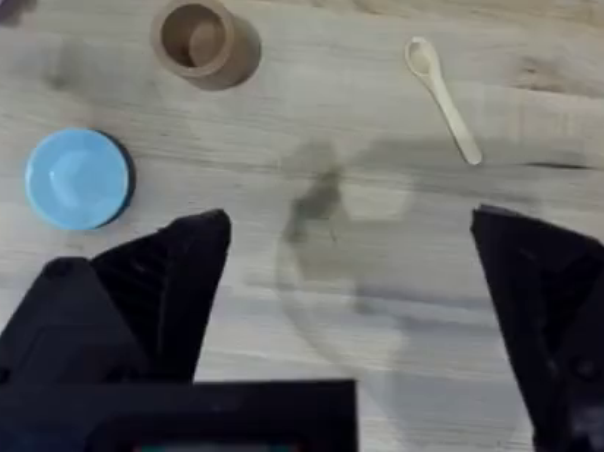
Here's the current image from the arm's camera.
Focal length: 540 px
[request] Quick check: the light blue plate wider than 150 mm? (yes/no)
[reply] no
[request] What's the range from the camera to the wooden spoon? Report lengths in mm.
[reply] Maybe 424 mm.
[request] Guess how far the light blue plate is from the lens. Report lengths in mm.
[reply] Depth: 418 mm.
